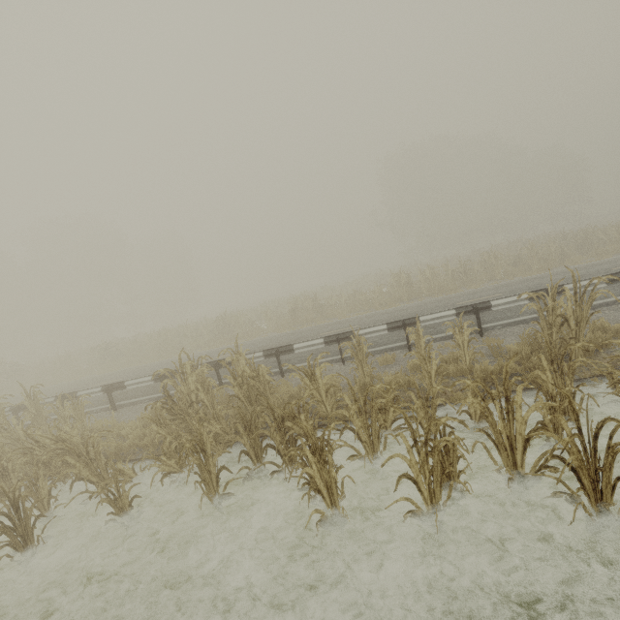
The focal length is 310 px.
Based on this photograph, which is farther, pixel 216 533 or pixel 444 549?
pixel 216 533

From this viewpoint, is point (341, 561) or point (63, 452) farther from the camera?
point (63, 452)

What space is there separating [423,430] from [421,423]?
129 millimetres

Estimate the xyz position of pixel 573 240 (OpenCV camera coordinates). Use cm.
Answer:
(1688, -443, 1983)

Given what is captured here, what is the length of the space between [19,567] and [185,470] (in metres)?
2.99

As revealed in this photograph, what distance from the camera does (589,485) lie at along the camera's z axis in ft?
10.8

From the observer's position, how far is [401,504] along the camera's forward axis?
186 inches

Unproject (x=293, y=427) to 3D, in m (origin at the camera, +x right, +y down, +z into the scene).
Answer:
(-0.29, 2.03, 5.36)

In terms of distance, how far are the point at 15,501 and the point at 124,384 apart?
5962 mm

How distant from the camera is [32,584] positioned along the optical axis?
4.98 metres

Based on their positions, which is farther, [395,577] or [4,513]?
[4,513]

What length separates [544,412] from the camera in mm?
4535

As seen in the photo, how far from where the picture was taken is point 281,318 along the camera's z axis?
21938mm

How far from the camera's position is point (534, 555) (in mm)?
3539

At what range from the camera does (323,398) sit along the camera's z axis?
18.7 ft

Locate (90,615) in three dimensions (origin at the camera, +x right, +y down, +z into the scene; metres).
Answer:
(-2.96, 4.12, 4.18)

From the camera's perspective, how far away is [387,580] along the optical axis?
3.67 metres

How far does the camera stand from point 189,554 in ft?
15.7

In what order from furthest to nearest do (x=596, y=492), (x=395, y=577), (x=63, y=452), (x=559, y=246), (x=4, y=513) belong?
(x=559, y=246) > (x=63, y=452) > (x=4, y=513) > (x=395, y=577) > (x=596, y=492)

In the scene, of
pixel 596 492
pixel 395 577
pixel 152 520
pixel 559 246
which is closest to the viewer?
pixel 596 492
